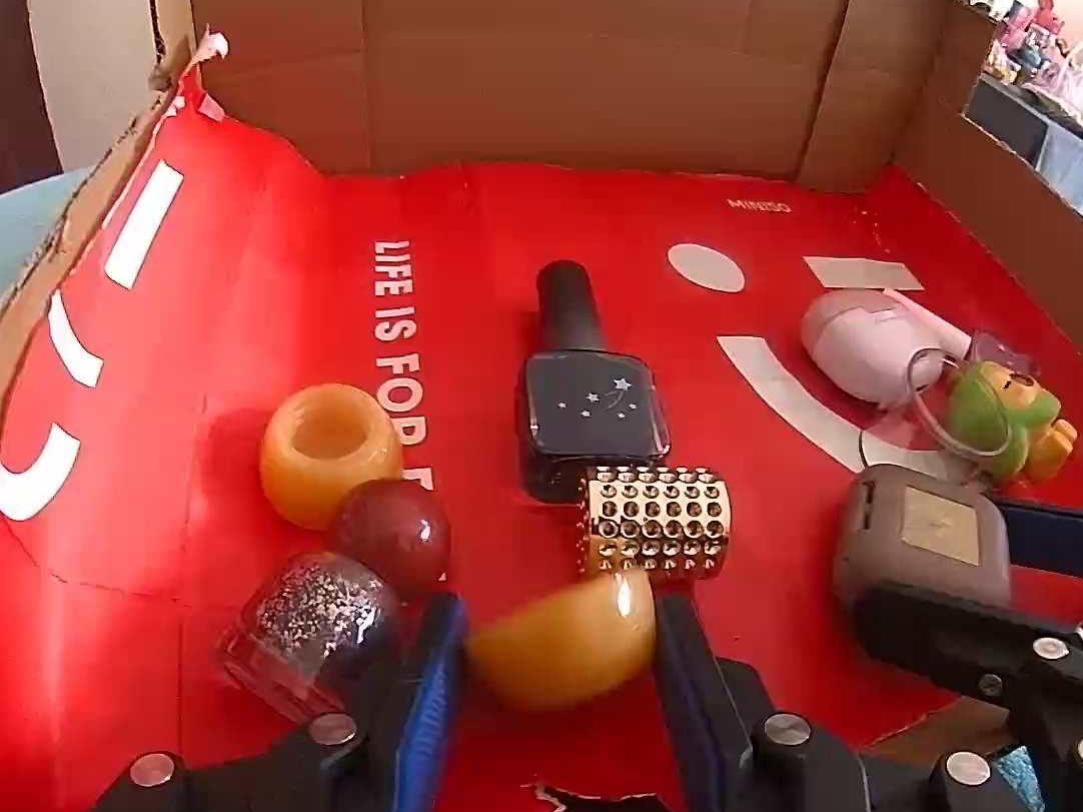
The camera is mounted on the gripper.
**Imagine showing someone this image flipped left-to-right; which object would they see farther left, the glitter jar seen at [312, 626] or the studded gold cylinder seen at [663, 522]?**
The studded gold cylinder

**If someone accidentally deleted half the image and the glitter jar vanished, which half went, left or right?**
Left

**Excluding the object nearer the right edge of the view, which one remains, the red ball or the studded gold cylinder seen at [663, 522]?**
The red ball

